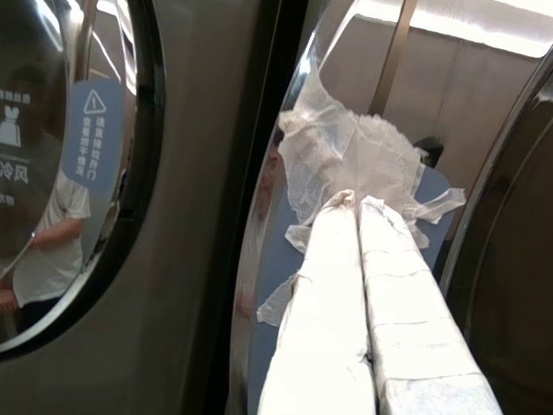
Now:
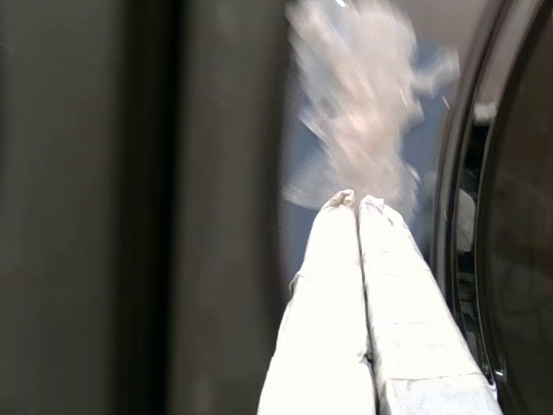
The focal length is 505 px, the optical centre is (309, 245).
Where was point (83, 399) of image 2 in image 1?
[184, 348]
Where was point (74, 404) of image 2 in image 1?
[178, 350]
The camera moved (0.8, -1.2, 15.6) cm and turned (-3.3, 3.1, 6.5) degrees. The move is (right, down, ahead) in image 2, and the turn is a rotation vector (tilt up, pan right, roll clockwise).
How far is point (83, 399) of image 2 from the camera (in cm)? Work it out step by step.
Same point in image 1: (184, 348)
Lens distortion: small
Corrected for the turn = (184, 348) rotated by (3.3, -3.1, -6.5) degrees = (167, 334)
Disparity in x = 167 - 83 = 84 px
Pixels from centre = 167 - 309 = -142 px
Depth = (focal length × move right - pixels from centre × move ahead) / disparity = (505 × 0.8 - (-142) × 15.6) / 84 = (404 - (-2215.2)) / 84 = 2619.2 / 84 = 31.2 cm
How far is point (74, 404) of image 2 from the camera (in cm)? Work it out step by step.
Same point in image 1: (178, 350)
Lens distortion: small
Corrected for the turn = (178, 350) rotated by (3.3, -3.1, -6.5) degrees = (161, 337)
Disparity in x = 161 - 74 = 87 px
Pixels from centre = 161 - 309 = -148 px
Depth = (focal length × move right - pixels from centre × move ahead) / disparity = (505 × 0.8 - (-148) × 15.6) / 87 = (404 - (-2308.8)) / 87 = 2712.8 / 87 = 31.2 cm
